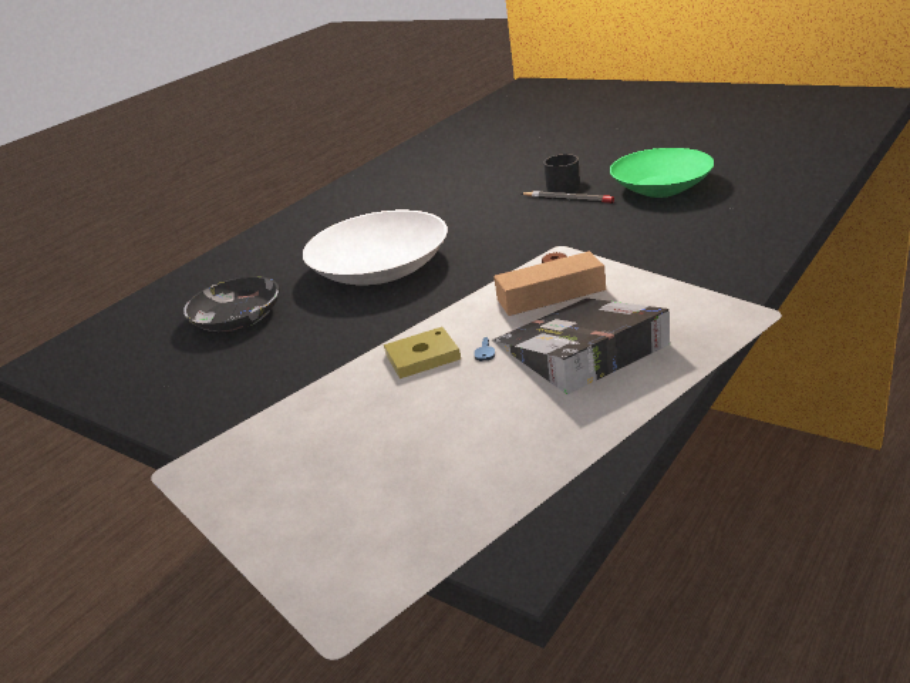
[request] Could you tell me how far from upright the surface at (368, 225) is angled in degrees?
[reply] Approx. 39°.
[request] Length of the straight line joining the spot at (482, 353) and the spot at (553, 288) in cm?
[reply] Approx. 11.7 cm.
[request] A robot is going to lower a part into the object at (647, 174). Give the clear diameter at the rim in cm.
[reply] Approx. 12.7 cm.
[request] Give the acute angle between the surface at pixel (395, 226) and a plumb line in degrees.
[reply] Approx. 45°.
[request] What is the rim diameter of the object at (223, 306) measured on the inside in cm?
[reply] Approx. 10.4 cm.
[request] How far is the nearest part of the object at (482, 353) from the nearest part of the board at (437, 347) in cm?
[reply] Approx. 1.3 cm.
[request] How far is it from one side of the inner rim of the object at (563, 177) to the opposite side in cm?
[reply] Approx. 4.3 cm.
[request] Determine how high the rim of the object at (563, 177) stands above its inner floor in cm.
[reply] Approx. 3.5 cm.
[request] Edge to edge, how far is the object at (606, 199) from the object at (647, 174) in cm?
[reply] Approx. 1.8 cm.
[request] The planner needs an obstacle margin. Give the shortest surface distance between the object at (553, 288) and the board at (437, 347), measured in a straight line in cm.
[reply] Approx. 7.1 cm.
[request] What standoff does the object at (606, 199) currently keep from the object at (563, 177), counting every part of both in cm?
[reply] Approx. 1.1 cm.
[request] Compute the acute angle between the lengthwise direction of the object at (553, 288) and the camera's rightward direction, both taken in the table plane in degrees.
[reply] Approx. 15°.
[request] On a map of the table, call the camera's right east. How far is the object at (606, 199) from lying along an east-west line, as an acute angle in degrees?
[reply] Approx. 30°.
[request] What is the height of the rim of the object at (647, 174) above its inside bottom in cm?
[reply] Approx. 2.7 cm.
